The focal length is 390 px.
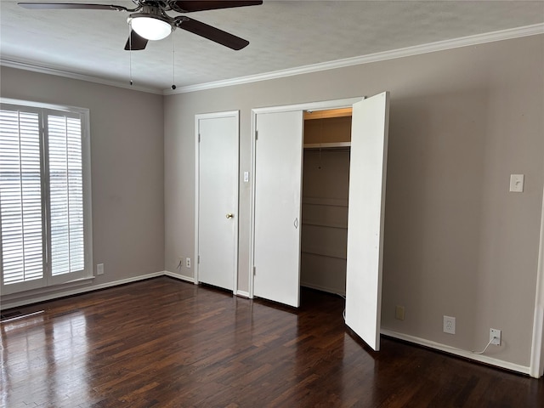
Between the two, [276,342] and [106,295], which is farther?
[106,295]

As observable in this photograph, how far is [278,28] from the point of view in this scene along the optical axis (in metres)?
2.88

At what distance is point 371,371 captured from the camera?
9.50ft

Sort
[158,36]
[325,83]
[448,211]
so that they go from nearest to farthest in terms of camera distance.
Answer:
[158,36]
[448,211]
[325,83]

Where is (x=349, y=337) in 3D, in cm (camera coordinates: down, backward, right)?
(119, -348, 69)

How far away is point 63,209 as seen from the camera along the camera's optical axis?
14.3ft

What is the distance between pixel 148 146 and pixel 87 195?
1.04 m

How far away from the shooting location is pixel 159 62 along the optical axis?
3.83 metres

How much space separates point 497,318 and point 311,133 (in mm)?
2993

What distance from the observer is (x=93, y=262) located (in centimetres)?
470

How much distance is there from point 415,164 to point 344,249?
1709mm

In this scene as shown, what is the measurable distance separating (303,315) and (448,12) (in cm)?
292

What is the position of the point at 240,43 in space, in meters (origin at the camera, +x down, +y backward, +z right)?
(-1.02, -2.50, -0.20)

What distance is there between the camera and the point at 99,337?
3398 millimetres

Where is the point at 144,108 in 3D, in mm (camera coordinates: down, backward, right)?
(-1250, -5141, -1661)

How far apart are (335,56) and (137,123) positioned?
2762 mm

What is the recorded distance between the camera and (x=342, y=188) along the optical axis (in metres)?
4.78

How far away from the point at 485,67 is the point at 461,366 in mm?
2280

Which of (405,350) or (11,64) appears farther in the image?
(11,64)

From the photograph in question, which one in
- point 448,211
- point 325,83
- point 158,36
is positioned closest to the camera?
point 158,36

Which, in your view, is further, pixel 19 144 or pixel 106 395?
pixel 19 144

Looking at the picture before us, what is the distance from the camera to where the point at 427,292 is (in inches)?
130

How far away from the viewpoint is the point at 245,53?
3.53m
